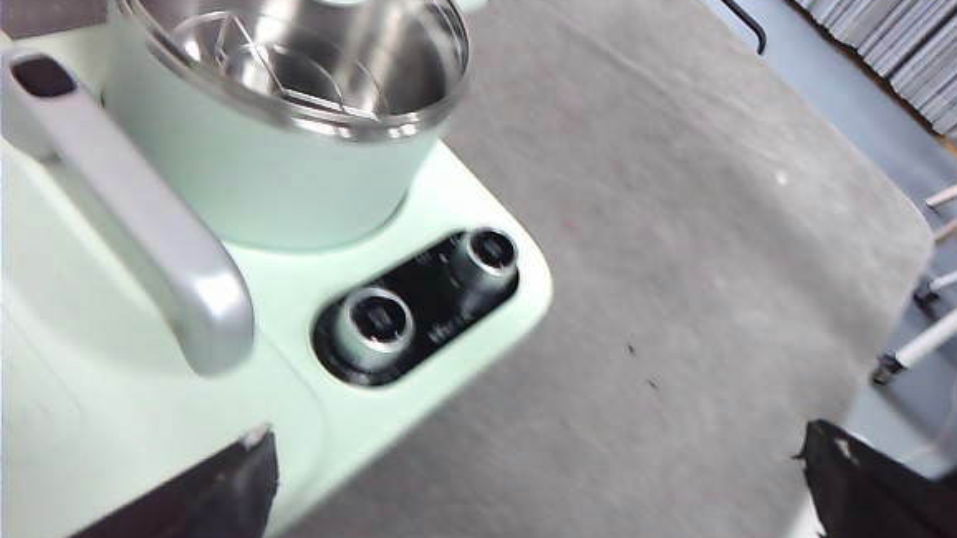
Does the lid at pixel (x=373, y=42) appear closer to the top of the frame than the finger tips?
Yes.

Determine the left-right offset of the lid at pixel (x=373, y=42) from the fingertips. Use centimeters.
Left 8.6 cm.

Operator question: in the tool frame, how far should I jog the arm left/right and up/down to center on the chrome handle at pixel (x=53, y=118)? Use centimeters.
Left 17.7 cm, up 2.6 cm.

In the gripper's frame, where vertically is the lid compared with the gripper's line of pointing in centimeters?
Up 4.5 cm.

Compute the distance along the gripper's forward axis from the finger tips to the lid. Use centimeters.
Approximately 28.9 cm.

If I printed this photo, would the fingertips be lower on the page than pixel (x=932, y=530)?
No.

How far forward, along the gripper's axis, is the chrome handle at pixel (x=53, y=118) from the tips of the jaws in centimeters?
Approximately 16.8 cm.

